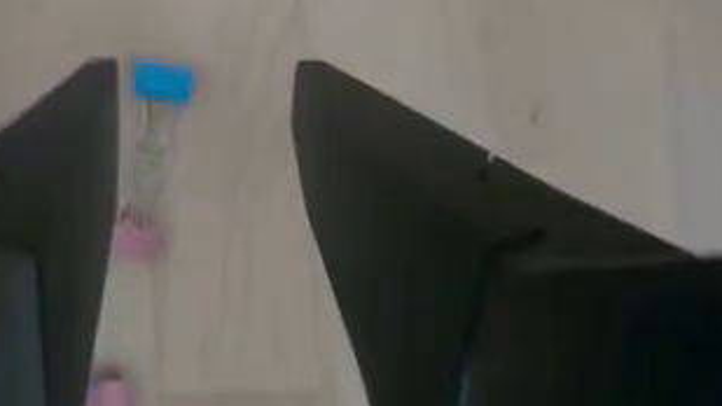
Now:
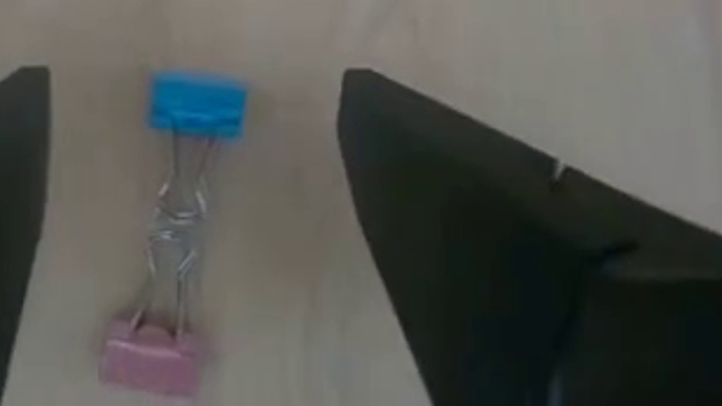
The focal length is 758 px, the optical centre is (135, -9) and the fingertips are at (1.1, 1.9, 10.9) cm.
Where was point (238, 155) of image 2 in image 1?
[188, 114]
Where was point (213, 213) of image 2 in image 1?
[171, 150]
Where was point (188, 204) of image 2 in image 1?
[156, 145]
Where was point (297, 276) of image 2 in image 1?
[223, 191]
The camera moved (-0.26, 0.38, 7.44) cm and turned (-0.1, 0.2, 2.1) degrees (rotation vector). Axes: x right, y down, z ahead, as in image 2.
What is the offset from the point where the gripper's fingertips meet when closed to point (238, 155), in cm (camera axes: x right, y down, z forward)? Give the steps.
In image 1: (188, 114)
Lens distortion: small
Corrected for the turn = (188, 114) rotated by (0.1, -0.2, -2.1) degrees = (190, 111)
Disparity in x = 190 − 238 = -48 px
Pixels from centre = 190 − 135 = 55 px
Depth = (focal length × move right − pixels from centre × move ahead) ÷ disparity = (758 × (-0.26) − 55 × 7.44) ÷ (-48) = (-197.08 − 409.2) ÷ (-48) = -606.28 ÷ (-48) = 12.6 cm
Right of the camera = (x − centre x) × depth ÷ focal length = (238 − 135) × 12.6 ÷ 758 = 1.7 cm
Down from the camera = (y − centre y) × depth ÷ focal length = (155 − (-9)) × 12.6 ÷ 758 = 2.7 cm
Offset = (right, down, depth) − fingertips = (1.7, 2.7, 12.6) − (1.1, 1.9, 10.9) = (0.6, 0.8, 1.7) cm
Between the fingers? maybe
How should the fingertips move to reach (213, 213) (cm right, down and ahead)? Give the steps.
In image 1: (171, 150)
Lens distortion: small
Corrected for the turn = (171, 150) rotated by (0.1, -0.2, -2.1) degrees = (174, 147)
Disparity in y = 147 − 213 = -66 px
Pixels from centre = 147 − (-9) = 156 px
Depth = (focal length × move down − pixels from centre × move ahead) ÷ disparity = (758 × 0.38 − 156 × 7.44) ÷ (-66) = (288.04 − 1160.64) ÷ (-66) = -872.6 ÷ (-66) = 13.2 cm
Right of the camera = (x − centre x) × depth ÷ focal length = (213 − 135) × 13.2 ÷ 758 = 1.4 cm
Down from the camera = (y − centre y) × depth ÷ focal length = (213 − (-9)) × 13.2 ÷ 758 = 3.9 cm
Offset = (right, down, depth) − fingertips = (1.4, 3.9, 13.2) − (1.1, 1.9, 10.9) = (0.3, 2.0, 2.3) cm
Between the fingers? no
